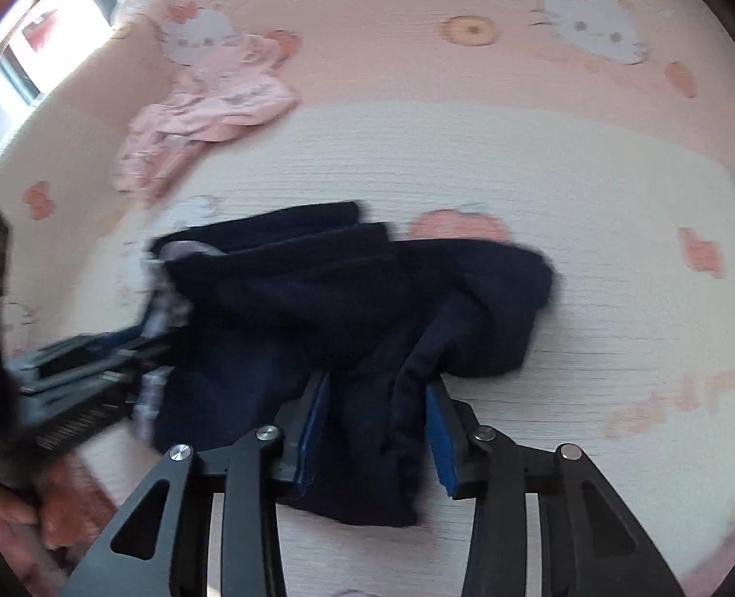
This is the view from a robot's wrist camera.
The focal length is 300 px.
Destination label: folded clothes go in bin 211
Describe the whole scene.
A dark navy piece of clothing lies bunched up on a pale sheet printed with white cartoon cat faces and pink and orange shapes. A crumpled pink cloth lies near the top left. Black gripper jaws with blue pads reach in from the bottom, and another black gripper and part of a hand show at the left edge.

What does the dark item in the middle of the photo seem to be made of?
It seems to be made of soft fabric.

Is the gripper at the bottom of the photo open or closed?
The gripper is open, with a gap between its two jaws.

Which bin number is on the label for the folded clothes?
Bin 211

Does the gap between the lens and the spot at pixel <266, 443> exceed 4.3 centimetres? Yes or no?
yes

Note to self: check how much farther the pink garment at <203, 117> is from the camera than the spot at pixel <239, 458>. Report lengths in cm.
approx. 17.0 centimetres

